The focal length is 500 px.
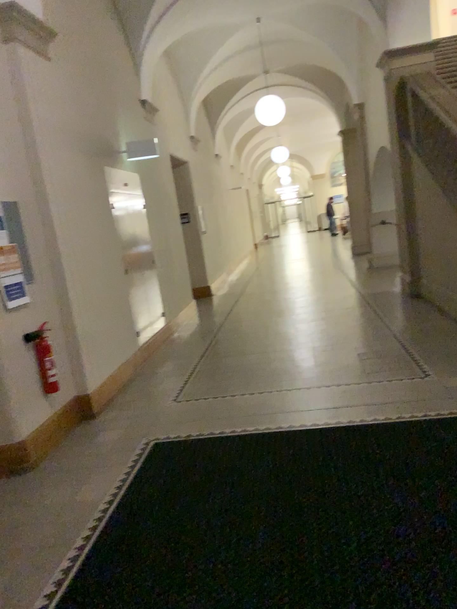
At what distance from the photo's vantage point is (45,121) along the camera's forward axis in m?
4.13

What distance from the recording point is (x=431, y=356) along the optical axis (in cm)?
439

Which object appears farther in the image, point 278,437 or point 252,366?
point 252,366

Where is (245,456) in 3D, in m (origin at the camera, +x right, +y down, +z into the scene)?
(0.11, 0.98, 3.11)

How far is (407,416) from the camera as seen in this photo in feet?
10.9

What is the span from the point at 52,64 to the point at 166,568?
4.03 metres

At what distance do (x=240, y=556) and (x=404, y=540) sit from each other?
2.32ft

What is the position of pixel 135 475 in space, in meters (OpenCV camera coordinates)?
(-0.56, 1.08, 3.06)

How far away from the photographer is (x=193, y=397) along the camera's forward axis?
4309mm

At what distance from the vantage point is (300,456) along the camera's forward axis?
3010mm

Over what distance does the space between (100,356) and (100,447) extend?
1237 millimetres

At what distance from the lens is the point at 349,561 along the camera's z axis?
6.78 ft

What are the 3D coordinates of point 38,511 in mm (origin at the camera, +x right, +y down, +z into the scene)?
(-1058, 1195, 2820)

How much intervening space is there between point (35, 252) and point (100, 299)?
1.03 metres

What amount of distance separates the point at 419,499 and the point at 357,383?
1.68m

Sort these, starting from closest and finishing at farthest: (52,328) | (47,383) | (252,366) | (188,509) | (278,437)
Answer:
(188,509), (278,437), (47,383), (52,328), (252,366)

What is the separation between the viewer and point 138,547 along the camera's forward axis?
2.36 meters

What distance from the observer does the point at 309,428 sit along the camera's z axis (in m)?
3.38

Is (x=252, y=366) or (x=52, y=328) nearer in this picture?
(x=52, y=328)

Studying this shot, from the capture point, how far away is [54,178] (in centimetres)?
420

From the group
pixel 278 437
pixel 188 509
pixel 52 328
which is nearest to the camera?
pixel 188 509

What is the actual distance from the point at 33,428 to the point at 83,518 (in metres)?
1.16
